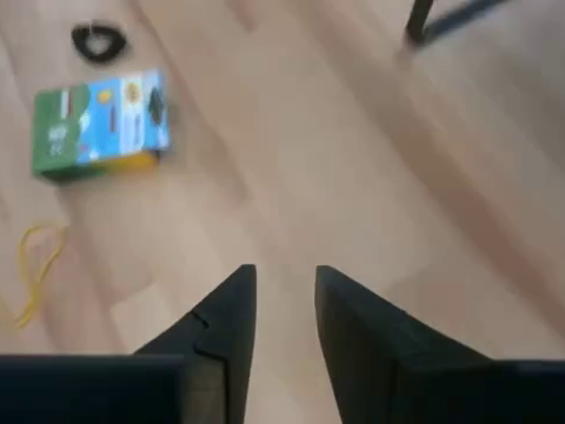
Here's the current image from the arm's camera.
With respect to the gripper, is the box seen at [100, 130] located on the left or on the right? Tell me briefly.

Left, that's it.

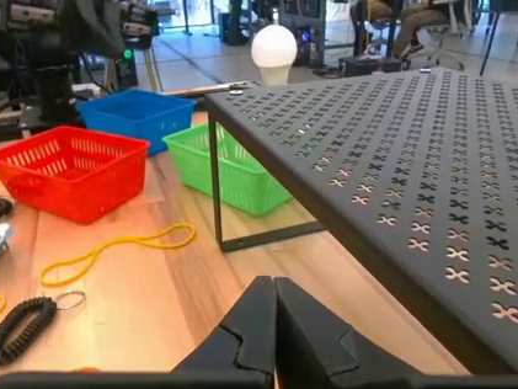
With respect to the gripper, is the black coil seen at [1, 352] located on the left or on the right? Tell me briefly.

Left, that's it.

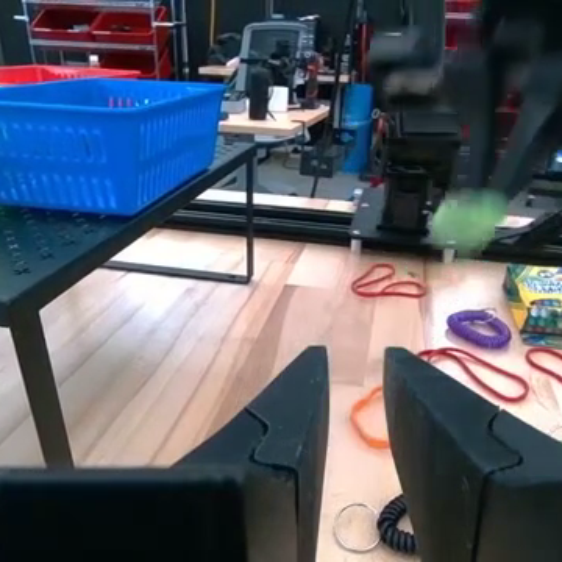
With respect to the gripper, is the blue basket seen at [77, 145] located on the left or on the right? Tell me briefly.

Left, that's it.

